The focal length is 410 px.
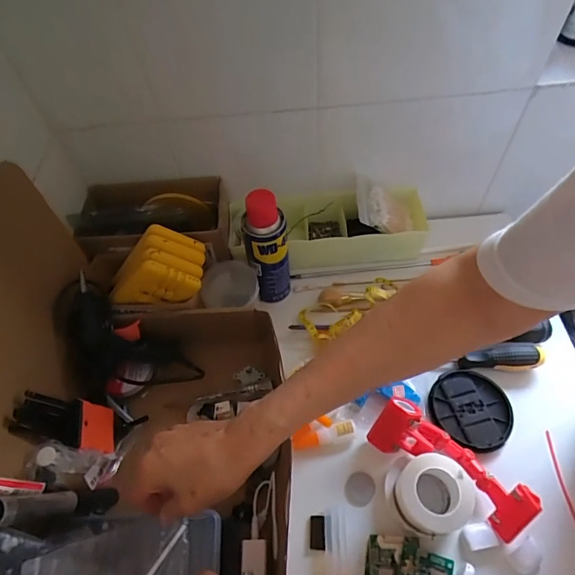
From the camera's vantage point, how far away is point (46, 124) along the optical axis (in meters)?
0.480

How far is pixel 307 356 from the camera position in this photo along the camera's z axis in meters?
0.530

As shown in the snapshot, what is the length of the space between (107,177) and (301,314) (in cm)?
31.3

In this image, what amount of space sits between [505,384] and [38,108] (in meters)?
0.625

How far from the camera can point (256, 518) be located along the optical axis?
1.352ft

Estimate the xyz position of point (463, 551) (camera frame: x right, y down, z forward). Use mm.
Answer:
(169, 254, 400)

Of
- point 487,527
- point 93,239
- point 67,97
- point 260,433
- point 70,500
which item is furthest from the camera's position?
point 93,239

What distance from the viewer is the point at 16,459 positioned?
0.459m

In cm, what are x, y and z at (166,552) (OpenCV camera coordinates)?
(-10.7, 23.5, 36.8)

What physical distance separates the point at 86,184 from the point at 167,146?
0.129m

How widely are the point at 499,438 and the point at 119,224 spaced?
0.508 m

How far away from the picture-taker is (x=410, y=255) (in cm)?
59.0

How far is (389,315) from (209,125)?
32.1cm

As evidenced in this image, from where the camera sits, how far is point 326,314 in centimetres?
55.4

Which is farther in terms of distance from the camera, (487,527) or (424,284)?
(487,527)

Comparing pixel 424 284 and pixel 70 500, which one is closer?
pixel 424 284

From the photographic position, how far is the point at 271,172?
1.832ft

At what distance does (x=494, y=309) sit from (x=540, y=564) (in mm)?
269

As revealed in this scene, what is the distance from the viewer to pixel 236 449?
0.316m

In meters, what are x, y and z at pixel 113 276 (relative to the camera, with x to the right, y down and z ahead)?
(-0.227, -0.014, 0.544)

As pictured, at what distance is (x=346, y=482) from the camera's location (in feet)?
1.448

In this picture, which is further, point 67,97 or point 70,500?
point 67,97

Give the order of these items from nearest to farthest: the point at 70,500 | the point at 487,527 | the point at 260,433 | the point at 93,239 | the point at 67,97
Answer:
1. the point at 260,433
2. the point at 70,500
3. the point at 487,527
4. the point at 67,97
5. the point at 93,239
